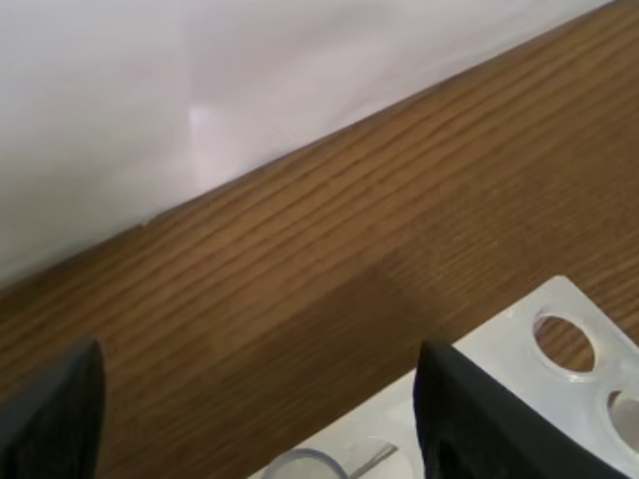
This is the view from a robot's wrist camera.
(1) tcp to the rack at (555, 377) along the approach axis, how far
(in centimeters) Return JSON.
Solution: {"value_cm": 3.9}
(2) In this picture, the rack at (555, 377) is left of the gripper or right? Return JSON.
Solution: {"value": "right"}
